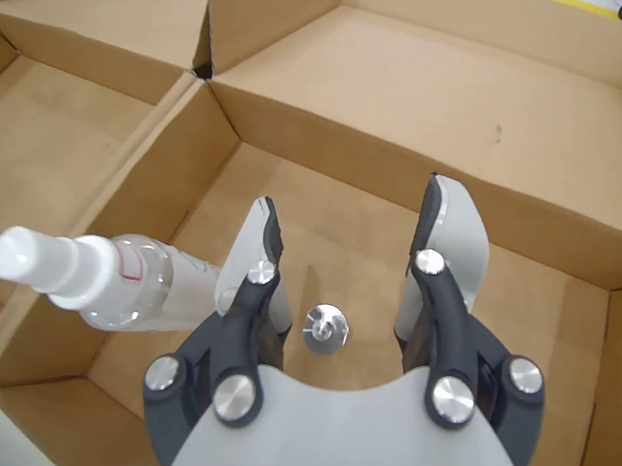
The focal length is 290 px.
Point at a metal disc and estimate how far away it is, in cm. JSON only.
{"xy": [326, 328], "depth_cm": 14.6}
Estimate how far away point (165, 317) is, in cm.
12.7
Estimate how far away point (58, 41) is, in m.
0.244
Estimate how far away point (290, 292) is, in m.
0.201
